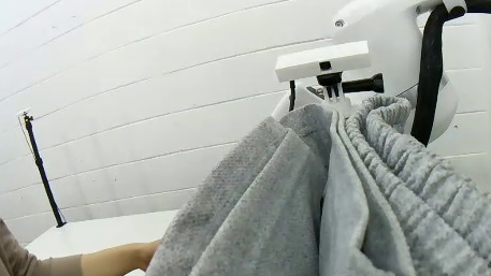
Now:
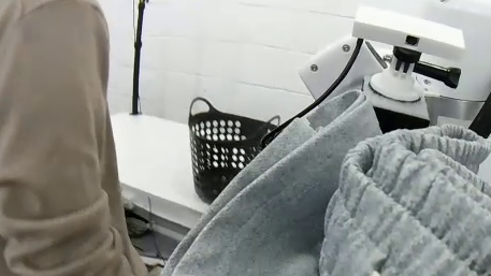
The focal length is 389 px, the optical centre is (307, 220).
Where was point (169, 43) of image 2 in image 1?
[69, 148]
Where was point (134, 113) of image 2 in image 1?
[61, 224]
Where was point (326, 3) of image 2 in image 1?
[186, 57]
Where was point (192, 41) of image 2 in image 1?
[88, 138]
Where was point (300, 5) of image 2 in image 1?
[165, 69]
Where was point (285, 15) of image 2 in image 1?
[156, 83]
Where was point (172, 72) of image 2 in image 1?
[82, 173]
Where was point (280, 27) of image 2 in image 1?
[156, 95]
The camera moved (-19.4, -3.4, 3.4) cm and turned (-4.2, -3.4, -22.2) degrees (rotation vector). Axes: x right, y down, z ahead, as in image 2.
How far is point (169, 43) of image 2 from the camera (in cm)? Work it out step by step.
Match in image 1: (69, 148)
Lens distortion: too large to triangulate
Depth ≈ 180.0 cm
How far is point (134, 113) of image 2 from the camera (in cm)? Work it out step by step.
Match in image 1: (61, 224)
Lens distortion: too large to triangulate
Depth ≈ 158.3 cm
